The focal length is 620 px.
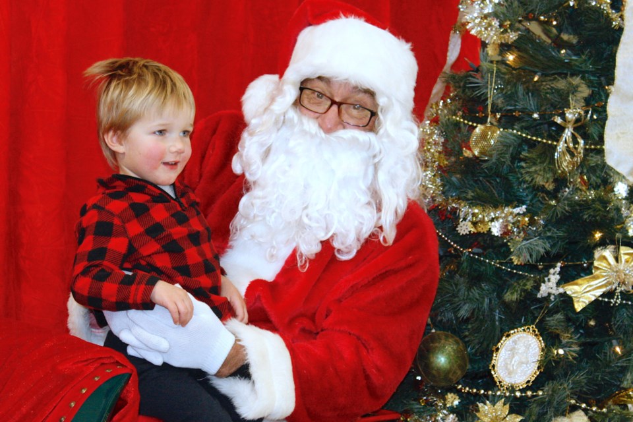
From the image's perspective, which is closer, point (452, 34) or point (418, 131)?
point (418, 131)

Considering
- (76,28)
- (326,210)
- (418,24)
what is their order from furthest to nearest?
1. (418,24)
2. (76,28)
3. (326,210)

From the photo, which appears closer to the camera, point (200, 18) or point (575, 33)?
point (575, 33)

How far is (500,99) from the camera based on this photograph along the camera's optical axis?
221 centimetres

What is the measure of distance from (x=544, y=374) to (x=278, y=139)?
1.34m

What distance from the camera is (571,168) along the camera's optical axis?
6.97 ft

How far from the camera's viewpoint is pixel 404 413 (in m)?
2.44

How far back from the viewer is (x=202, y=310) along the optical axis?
1612 mm

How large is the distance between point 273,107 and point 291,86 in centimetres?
9

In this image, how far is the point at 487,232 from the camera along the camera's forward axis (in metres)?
2.33

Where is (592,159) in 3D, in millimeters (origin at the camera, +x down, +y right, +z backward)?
(-177, 954, -2135)

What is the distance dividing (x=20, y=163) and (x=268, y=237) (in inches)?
42.7

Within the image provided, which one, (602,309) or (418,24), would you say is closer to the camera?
(602,309)

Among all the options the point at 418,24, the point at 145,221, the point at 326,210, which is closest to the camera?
the point at 145,221

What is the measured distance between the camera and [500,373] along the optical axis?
2.28m

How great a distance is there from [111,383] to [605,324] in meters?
1.81

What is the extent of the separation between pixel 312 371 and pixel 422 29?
206 cm

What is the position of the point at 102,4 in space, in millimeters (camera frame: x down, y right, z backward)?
(-835, -867, -2502)

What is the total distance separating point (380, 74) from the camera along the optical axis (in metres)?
2.03

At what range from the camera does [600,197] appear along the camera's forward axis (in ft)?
7.02

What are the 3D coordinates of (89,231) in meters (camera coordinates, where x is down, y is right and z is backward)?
(0.05, -0.57, -1.55)

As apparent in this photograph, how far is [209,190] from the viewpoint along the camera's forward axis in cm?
225

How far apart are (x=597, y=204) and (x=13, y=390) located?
1.84 metres
